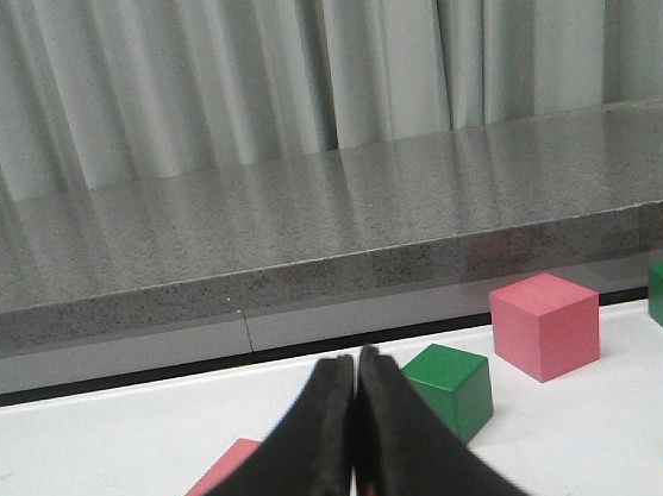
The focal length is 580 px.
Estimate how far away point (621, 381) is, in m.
0.451
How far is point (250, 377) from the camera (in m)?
0.547
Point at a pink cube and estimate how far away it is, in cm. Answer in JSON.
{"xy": [545, 315], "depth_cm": 44.8}
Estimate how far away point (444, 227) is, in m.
0.557
